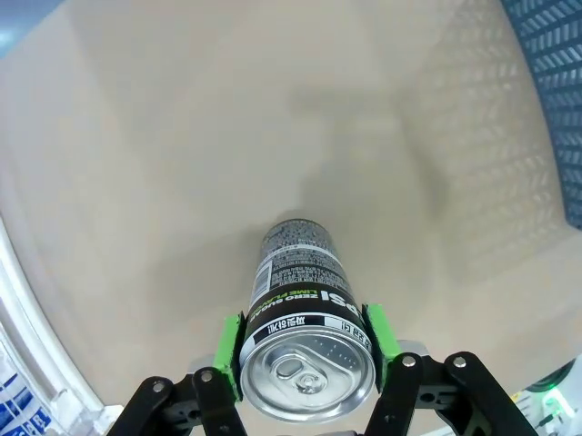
What depth would a depth sensor at the camera report for point column 173, row 233? Tell me briefly.
Answer:
Roughly 27.1 cm.
Checking: how far is point column 104, row 76 from point column 60, row 18? Tell me briefly.
Answer:
Just about 10.5 cm.
Roughly how far is point column 531, row 209 from point column 43, row 387 in the actual scene? Tell me briefly.
Answer:
About 62.5 cm, straight-line.
